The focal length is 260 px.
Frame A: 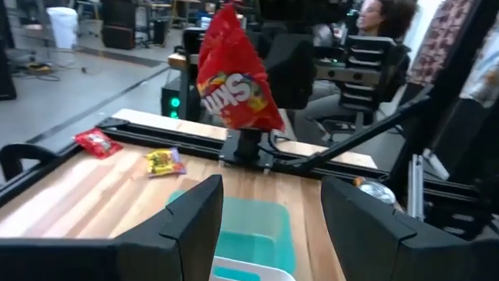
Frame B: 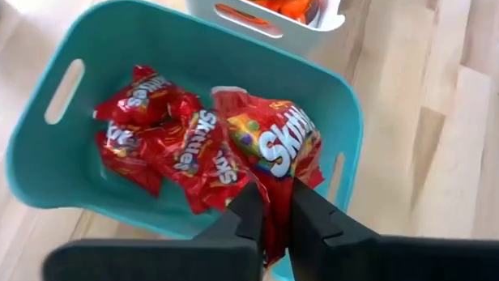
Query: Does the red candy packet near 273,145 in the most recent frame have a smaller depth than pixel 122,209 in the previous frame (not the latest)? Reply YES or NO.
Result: YES
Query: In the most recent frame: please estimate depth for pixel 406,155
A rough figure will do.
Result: 11 inches
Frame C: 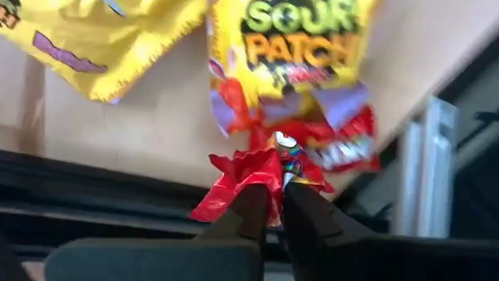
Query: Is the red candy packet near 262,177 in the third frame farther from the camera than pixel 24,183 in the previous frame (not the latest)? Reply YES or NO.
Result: NO
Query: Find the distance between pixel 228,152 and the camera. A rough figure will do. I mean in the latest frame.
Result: 6 inches
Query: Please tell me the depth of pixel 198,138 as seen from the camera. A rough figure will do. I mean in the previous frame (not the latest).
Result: 8 inches
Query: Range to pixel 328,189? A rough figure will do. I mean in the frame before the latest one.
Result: 8 inches
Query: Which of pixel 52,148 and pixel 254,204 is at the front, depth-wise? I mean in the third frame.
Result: pixel 254,204
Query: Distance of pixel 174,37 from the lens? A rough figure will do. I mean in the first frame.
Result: 236 inches
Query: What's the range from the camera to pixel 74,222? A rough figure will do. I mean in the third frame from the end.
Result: 16 inches
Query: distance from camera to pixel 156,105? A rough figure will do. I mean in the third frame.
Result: 5 inches
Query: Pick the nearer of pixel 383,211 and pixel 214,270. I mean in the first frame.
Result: pixel 383,211
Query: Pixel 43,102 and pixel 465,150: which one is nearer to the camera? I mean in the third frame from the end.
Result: pixel 465,150
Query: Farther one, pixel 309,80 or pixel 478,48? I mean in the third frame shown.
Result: pixel 478,48
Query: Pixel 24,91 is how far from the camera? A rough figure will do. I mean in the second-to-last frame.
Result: 9 inches
